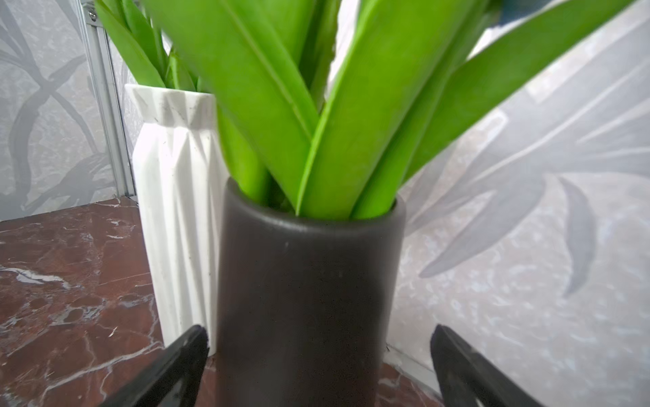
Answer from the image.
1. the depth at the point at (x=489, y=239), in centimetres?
The point at (x=489, y=239) sits about 21.9 cm away.
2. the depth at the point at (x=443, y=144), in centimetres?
The point at (x=443, y=144) sits about 7.0 cm away.
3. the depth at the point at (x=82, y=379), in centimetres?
The point at (x=82, y=379) sits about 21.3 cm away.
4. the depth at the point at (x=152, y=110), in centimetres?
The point at (x=152, y=110) sits about 16.1 cm away.
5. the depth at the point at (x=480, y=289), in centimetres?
The point at (x=480, y=289) sits about 23.2 cm away.
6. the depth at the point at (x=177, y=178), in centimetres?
The point at (x=177, y=178) sits about 17.1 cm away.
